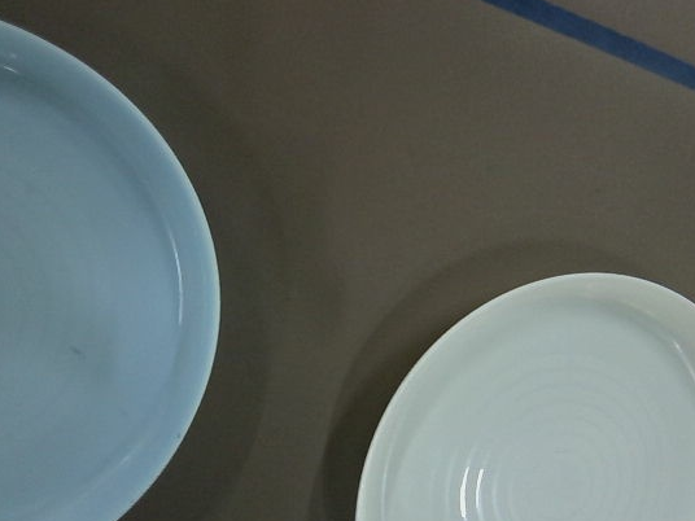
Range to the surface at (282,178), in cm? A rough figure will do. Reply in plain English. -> The depth of the surface at (282,178) is 24 centimetres.
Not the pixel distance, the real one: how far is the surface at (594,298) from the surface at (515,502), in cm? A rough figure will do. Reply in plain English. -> The 3D distance between the surface at (594,298) and the surface at (515,502) comes to 9 centimetres.
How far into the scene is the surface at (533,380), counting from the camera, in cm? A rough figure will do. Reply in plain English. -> The depth at the surface at (533,380) is 26 centimetres.
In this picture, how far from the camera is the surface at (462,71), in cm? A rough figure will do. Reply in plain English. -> The depth of the surface at (462,71) is 25 centimetres.
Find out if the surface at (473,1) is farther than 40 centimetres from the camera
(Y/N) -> N
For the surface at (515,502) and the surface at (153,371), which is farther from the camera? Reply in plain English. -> Comparing the surface at (153,371) and the surface at (515,502), the more distant object is the surface at (515,502).
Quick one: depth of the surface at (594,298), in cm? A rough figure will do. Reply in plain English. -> The range from the camera to the surface at (594,298) is 26 centimetres.
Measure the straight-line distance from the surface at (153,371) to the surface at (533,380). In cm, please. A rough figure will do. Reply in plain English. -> As the crow flies, the surface at (153,371) to the surface at (533,380) is 15 centimetres.
